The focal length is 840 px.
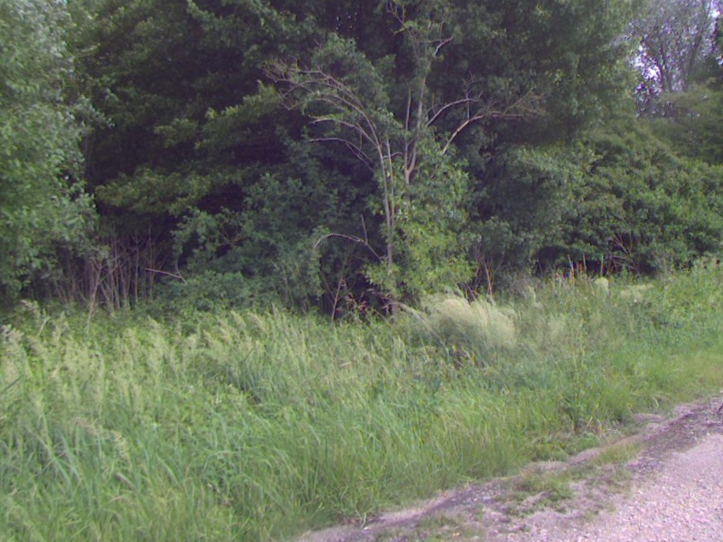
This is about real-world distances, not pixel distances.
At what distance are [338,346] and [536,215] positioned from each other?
19.1 ft

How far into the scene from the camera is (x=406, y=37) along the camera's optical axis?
39.7ft

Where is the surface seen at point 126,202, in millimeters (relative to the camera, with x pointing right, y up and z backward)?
(-4168, 1179, -14822)

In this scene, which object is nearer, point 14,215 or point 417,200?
point 14,215

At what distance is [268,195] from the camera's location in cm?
1270

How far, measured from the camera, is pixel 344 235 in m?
12.5

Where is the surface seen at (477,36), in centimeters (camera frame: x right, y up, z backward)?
(164, 320, -1175)

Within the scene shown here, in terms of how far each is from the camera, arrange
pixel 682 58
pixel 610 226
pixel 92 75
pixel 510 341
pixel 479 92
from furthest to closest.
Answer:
1. pixel 682 58
2. pixel 610 226
3. pixel 92 75
4. pixel 479 92
5. pixel 510 341

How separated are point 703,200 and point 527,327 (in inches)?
483

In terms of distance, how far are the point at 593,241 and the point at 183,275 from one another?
10119 millimetres

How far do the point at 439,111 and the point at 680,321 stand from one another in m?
4.93

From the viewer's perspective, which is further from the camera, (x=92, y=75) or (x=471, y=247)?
(x=92, y=75)

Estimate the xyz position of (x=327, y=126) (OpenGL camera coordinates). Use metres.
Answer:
(-0.55, 2.17, -13.09)

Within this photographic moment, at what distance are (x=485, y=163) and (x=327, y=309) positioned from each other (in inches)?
136

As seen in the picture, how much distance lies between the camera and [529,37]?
12.4m

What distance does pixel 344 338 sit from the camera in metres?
8.38

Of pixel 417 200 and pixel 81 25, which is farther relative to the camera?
pixel 81 25

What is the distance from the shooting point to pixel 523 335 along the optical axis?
8.90 meters

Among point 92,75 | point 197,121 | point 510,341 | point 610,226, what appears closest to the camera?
point 510,341

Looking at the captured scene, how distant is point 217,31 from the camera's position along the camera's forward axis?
1269 centimetres

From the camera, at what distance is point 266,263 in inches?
505

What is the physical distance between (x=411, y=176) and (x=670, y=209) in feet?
31.1

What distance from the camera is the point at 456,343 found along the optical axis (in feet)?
25.8
